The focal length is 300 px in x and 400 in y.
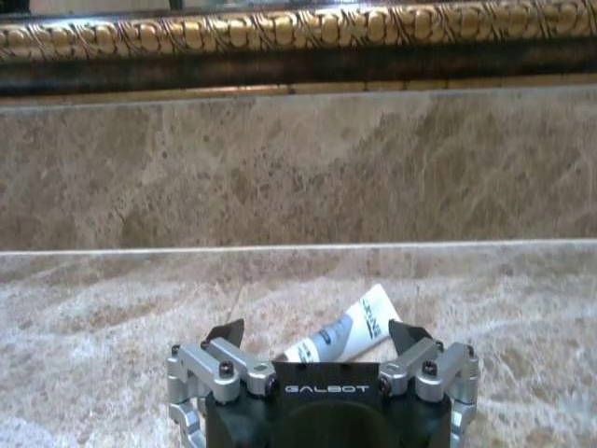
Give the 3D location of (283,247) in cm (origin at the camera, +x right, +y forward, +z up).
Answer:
(-2.0, 34.0, -1.5)

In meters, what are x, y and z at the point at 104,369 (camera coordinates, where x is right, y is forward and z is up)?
(-0.149, 0.229, -0.079)

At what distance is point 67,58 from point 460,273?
1.308 feet

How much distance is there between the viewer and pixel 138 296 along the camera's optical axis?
0.948 ft

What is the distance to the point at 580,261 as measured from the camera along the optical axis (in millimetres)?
302

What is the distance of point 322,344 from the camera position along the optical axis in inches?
8.40

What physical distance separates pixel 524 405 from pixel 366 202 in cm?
18.3

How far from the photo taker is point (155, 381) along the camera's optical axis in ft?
0.723

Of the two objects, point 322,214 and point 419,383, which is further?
point 322,214

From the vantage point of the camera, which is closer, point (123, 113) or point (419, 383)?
point (419, 383)

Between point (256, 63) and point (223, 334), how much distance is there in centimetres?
19.1

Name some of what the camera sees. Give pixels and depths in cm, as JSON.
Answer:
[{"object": "white tube", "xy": [344, 337], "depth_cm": 22.3}]

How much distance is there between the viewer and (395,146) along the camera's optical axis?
301 mm

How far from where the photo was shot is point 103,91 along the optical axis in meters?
0.292

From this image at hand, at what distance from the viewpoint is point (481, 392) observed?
0.205m

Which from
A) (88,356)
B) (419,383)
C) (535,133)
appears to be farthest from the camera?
(535,133)

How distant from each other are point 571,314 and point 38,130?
51.4 cm

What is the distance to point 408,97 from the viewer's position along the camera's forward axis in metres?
0.286
